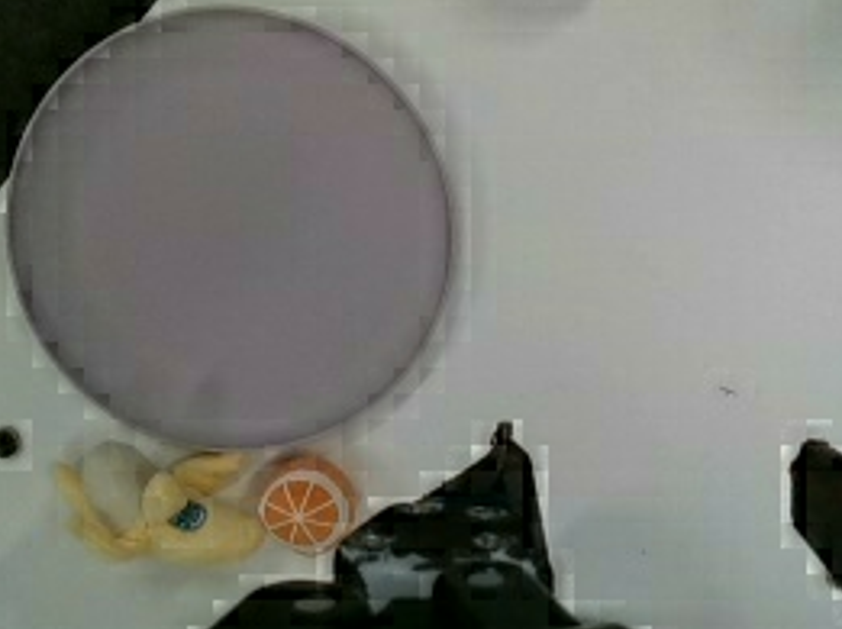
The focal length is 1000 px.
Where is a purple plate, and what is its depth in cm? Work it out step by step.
Location: (230, 224)
Edges: (8, 227), (453, 227)
Apparent span = 453 − 8 = 445 px
Actual span ≈ 22.8 cm
Distance = focal length × actual span ÷ apparent span = 1000 × 22.8 ÷ 445 = 51.2 cm
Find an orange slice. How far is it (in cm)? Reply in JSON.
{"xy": [308, 504], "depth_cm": 53.5}
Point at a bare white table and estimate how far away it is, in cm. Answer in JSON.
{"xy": [743, 220], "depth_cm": 56.5}
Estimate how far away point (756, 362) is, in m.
0.567
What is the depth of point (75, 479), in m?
0.542
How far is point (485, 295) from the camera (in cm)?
55.5
